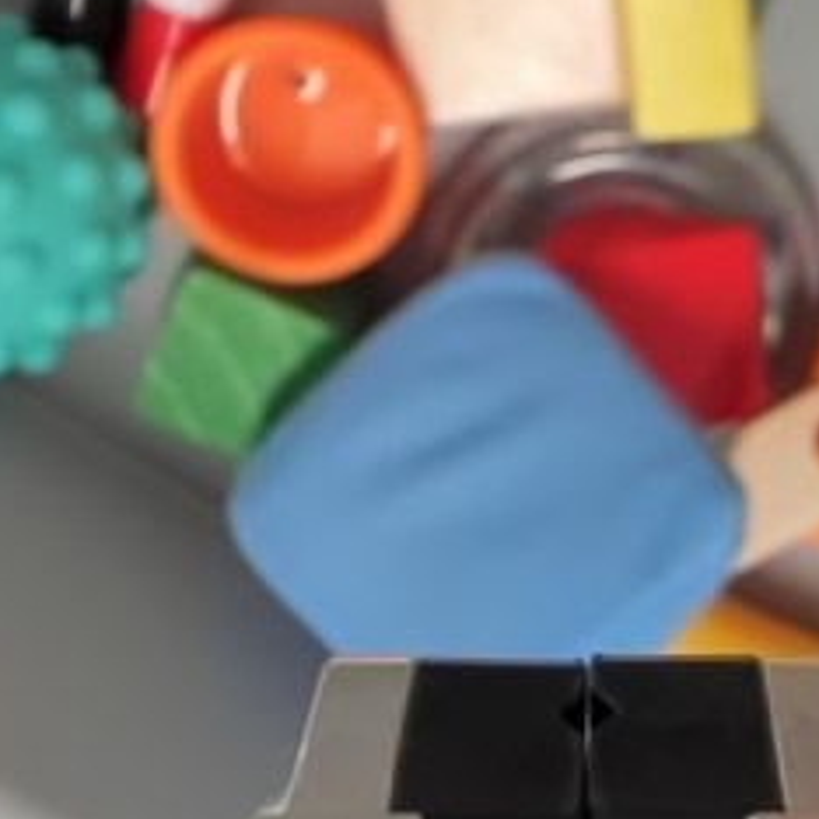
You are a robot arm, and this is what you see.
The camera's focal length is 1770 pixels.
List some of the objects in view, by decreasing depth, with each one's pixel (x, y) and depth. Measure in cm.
1. orange cup: [292, 152]; 36.4 cm
2. green wooden block: [232, 358]; 34.1 cm

